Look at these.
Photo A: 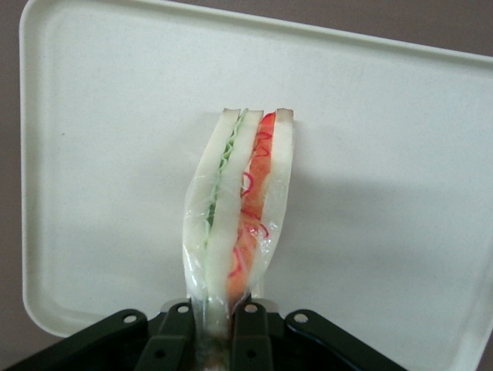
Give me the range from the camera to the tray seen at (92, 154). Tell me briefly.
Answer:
Somewhere near 8.8 inches.
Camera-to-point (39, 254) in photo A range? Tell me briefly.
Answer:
That's 9.6 inches.
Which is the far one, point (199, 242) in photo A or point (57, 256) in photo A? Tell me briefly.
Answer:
Looks like point (57, 256) in photo A.
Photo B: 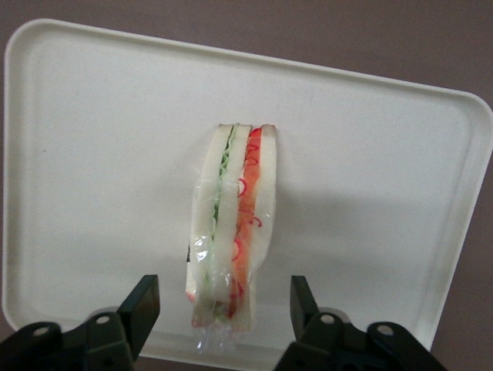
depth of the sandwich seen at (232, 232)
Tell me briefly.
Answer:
It's 6.7 inches away.
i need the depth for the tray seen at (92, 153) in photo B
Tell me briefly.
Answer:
Roughly 9.4 inches.
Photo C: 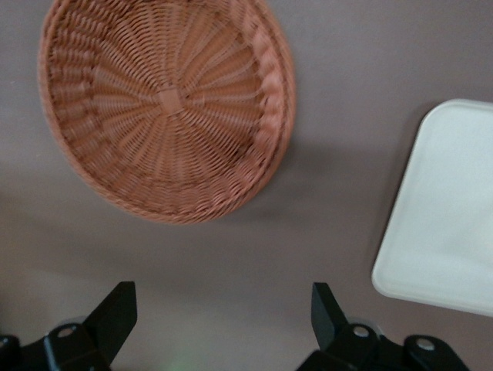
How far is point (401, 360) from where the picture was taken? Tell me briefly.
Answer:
The depth is 3.8 inches.
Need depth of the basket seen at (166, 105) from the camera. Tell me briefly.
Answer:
The camera is 14.5 inches from the basket seen at (166, 105).
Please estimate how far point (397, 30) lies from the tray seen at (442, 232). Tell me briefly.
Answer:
approx 10.0 inches
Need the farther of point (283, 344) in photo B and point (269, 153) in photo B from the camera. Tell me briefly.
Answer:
Point (283, 344) in photo B sits farther back.
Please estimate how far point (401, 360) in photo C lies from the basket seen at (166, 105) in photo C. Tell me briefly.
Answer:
I get 13.8 inches.
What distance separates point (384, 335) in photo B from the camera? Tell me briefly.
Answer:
3.9 inches.
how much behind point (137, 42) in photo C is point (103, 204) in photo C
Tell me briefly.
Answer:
I'd say 3.7 inches.
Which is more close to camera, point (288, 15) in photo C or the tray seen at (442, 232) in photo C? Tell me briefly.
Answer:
I'd say point (288, 15) in photo C.
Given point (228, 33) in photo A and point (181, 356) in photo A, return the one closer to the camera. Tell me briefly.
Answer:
Point (181, 356) in photo A, by the look of it.
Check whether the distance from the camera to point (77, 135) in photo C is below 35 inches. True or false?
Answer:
True
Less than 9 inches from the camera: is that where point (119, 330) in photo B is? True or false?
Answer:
True
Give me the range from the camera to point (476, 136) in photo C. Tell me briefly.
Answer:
Maybe 13.5 inches.
